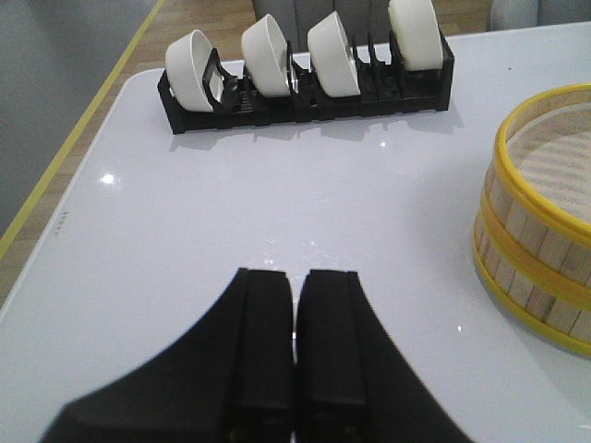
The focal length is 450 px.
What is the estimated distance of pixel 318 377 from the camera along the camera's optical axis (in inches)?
3.15

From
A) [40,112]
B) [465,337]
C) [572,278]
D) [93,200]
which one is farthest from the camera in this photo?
[40,112]

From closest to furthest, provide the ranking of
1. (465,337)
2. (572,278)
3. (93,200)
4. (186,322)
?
(572,278) < (465,337) < (186,322) < (93,200)

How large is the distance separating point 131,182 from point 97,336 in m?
0.230

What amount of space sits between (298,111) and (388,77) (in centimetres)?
15.4

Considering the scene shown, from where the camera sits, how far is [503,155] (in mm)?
365

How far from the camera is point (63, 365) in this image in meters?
0.416

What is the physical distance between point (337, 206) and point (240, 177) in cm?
13.8

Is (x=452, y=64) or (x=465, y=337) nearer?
(x=465, y=337)

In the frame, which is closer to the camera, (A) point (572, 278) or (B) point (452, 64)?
(A) point (572, 278)

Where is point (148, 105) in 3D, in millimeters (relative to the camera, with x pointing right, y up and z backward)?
(-242, 156, -744)

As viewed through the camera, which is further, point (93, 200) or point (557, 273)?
point (93, 200)

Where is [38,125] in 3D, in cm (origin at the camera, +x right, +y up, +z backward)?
(-113.8, 33.6, -201.5)

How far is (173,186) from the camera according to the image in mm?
587

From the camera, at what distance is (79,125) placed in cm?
225.9

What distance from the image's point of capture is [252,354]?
85 millimetres

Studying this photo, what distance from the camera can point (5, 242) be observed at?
1.707 metres

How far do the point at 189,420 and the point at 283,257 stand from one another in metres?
0.416

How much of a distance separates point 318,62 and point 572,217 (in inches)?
15.34

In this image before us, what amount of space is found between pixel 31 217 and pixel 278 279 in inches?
78.79

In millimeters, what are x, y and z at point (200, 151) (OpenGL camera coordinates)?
(-134, 70, -638)

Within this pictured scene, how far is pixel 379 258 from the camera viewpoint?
0.465 meters

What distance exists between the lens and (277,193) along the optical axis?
555mm
